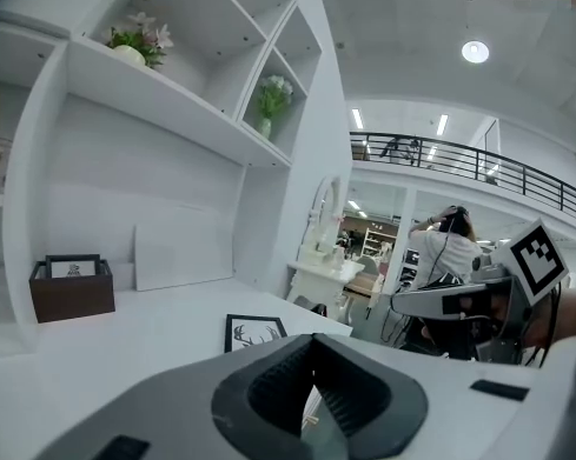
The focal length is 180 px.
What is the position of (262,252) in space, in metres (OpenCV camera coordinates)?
(-0.105, 0.089, 0.710)

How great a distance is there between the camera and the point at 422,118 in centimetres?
337.8

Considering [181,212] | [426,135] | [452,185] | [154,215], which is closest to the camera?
[154,215]

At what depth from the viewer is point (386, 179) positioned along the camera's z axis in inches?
135.67

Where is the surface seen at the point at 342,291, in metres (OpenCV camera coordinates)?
(0.364, 0.415, 1.123)

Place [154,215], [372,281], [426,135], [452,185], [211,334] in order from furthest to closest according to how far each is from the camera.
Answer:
[426,135] > [452,185] > [372,281] > [154,215] > [211,334]

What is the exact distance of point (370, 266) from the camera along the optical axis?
7.195 feet

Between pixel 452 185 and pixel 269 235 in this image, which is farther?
pixel 452 185

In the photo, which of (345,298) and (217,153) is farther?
(345,298)

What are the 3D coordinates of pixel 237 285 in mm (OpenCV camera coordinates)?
(-213, 227, 710)

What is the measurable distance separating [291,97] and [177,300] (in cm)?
83.6

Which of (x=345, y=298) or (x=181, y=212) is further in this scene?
(x=345, y=298)

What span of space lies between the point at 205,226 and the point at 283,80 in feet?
2.00

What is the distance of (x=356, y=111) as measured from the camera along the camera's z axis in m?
4.13

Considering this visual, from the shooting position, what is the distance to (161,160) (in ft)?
1.64

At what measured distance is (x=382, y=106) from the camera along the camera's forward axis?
3731 mm

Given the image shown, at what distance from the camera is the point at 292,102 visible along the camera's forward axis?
0.67 meters

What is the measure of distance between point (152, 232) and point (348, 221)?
14.633 ft

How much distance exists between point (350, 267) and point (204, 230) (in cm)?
128.8

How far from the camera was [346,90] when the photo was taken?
374.7cm

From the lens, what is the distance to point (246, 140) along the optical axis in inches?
19.83

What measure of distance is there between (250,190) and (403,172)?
3.72 metres

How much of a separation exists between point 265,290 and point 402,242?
11.292 ft
